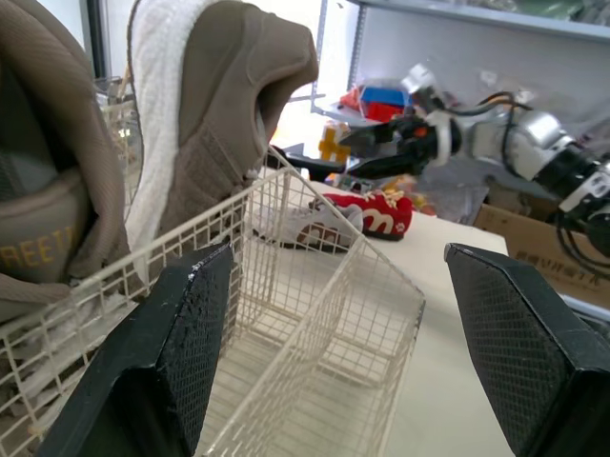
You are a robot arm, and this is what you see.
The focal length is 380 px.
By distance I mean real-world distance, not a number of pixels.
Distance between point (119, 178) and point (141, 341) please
10.5 centimeters.
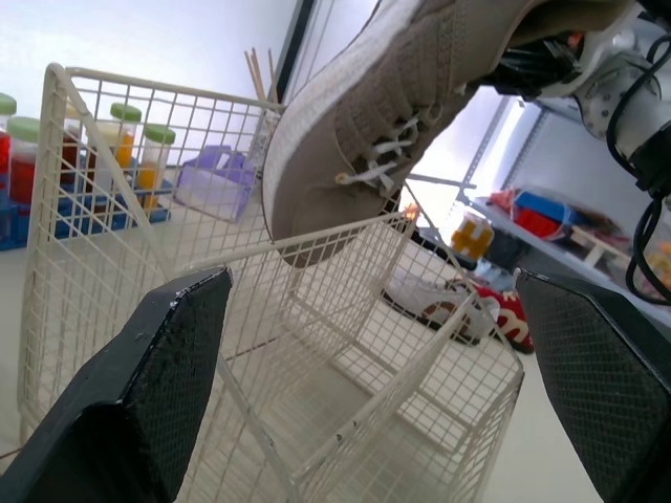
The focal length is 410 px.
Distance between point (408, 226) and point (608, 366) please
28.5 centimeters.
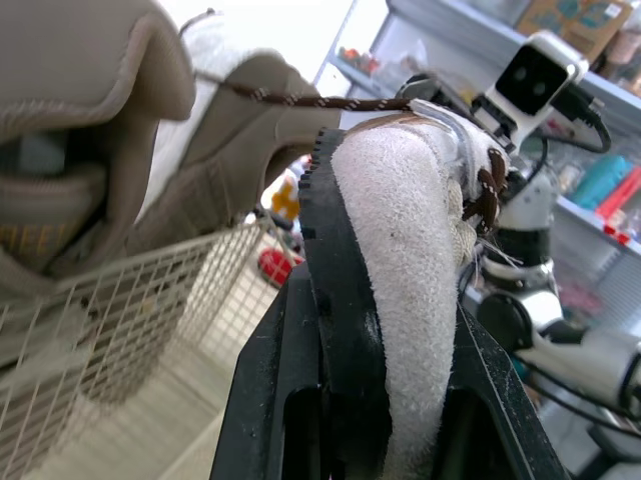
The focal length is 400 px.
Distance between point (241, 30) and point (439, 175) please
21.8 centimeters.
